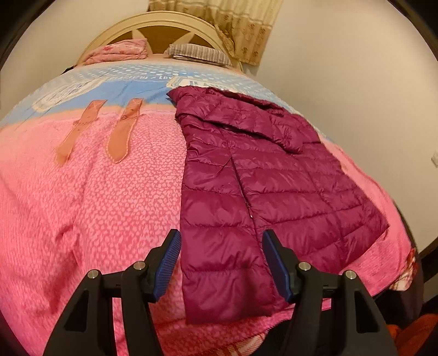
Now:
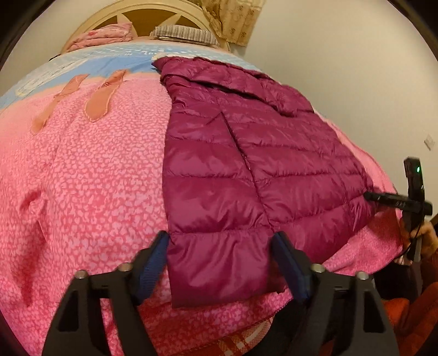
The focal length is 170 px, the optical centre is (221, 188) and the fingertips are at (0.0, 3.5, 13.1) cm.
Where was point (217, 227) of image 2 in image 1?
[222, 267]
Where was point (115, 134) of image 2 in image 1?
[138, 179]
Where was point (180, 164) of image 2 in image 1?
[194, 215]
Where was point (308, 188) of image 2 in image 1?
[302, 232]
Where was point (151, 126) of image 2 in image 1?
[168, 173]
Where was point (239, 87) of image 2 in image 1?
[248, 127]
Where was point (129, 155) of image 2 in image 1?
[151, 203]
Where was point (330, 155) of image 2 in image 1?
[331, 191]
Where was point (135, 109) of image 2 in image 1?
[154, 152]
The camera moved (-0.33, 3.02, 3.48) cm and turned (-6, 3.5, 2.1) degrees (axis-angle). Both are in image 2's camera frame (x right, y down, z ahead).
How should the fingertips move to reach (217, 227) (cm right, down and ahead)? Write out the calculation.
Match in image 1: (222, 267)
Lens distortion: too large to triangulate
Depth by eye ≈ 11.6 cm
Right of the camera = (x − centre x) × depth / focal length = (217 − 221) × 11.6 / 170 = -0.3 cm
Down from the camera = (y − centre y) × depth / focal length = (227 − 188) × 11.6 / 170 = 2.7 cm
Offset = (right, down, depth) − fingertips = (-0.3, 2.7, 11.6) − (0.0, 3.5, 13.1) = (-0.3, -0.8, -1.5) cm
Would closing now pinch that exact spot? maybe
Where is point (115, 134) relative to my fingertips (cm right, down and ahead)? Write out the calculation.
Match in image 1: (138, 179)
Lens distortion: too large to triangulate
Depth by eye ≈ 14.6 cm
Right of the camera ≈ -11.0 cm
Down from the camera ≈ -5.7 cm
Offset = (right, down, depth) − fingertips = (-11.0, -5.7, 14.6) − (0.0, 3.5, 13.1) = (-11.0, -9.2, 1.5) cm
Would closing now pinch that exact spot? no
